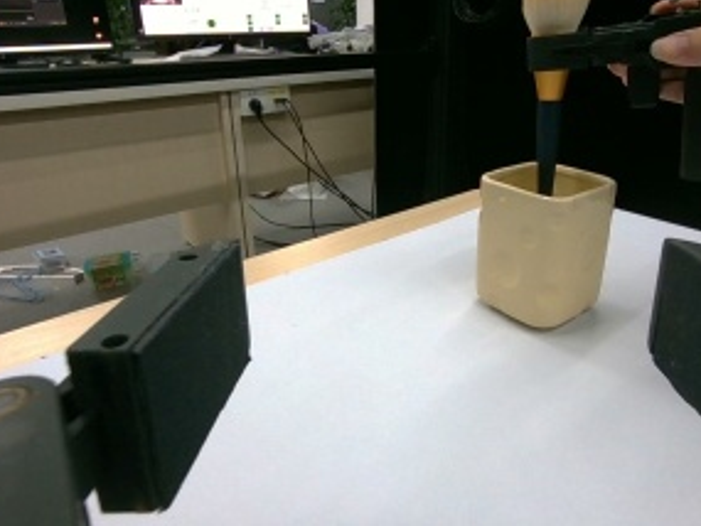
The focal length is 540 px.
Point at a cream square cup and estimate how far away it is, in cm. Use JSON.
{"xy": [544, 234], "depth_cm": 37.8}
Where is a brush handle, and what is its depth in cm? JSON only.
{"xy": [547, 114], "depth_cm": 37.7}
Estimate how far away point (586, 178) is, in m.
0.422
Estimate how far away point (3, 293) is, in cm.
175.7
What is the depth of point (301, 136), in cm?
176.1
